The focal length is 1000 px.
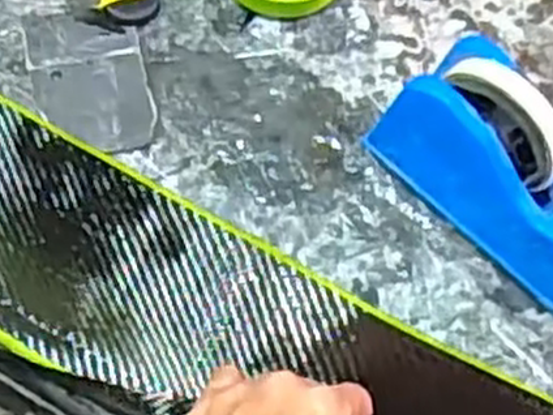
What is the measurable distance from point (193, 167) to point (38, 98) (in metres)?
0.111

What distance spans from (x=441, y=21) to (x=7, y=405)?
15.14 inches

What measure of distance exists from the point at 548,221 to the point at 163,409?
242 mm

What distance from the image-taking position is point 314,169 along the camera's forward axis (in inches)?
25.16

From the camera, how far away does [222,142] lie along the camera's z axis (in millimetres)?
640

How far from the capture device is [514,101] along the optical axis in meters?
0.554

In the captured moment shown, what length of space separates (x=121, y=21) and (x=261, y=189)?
0.495 ft

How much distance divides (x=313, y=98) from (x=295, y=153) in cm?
4.1

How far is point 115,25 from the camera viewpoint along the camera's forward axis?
66.1 centimetres

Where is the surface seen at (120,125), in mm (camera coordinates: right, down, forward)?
(-100, -52, 633)

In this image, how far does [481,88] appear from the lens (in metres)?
0.564

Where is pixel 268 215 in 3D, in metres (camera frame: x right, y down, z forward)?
(-0.006, 0.005, 0.625)

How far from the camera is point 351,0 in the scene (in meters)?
0.689

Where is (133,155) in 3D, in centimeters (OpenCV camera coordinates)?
(-9.1, -3.3, 62.8)

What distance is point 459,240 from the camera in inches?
24.69

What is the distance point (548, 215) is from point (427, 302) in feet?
0.287

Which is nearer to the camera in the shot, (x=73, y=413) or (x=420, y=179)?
(x=73, y=413)

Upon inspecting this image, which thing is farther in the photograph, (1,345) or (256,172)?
(256,172)

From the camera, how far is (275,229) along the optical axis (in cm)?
62.3

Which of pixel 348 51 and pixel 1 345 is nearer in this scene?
pixel 1 345

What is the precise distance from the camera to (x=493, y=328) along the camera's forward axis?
612 mm
